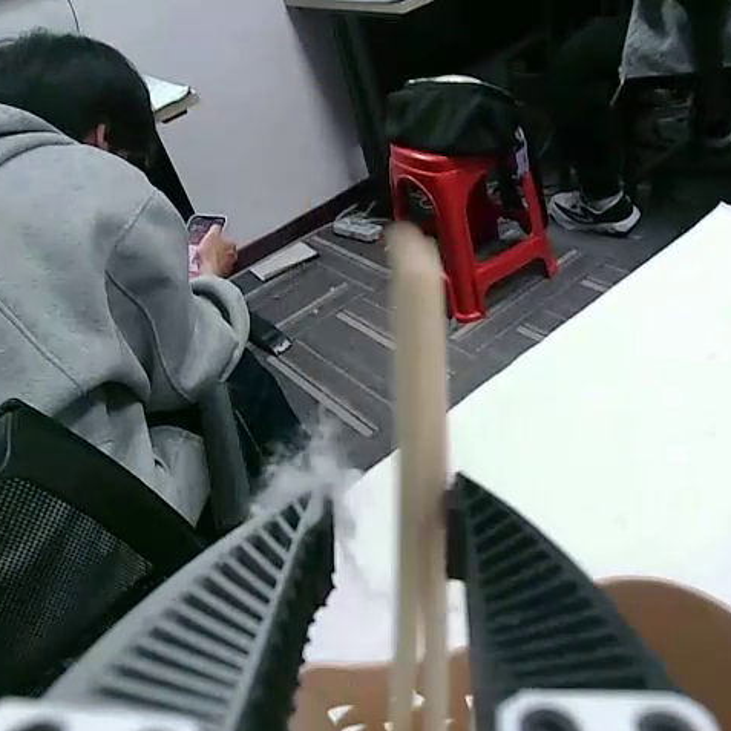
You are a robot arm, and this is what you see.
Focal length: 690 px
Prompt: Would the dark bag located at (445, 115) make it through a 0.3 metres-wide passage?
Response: yes

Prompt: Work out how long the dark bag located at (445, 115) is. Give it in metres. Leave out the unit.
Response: 0.34

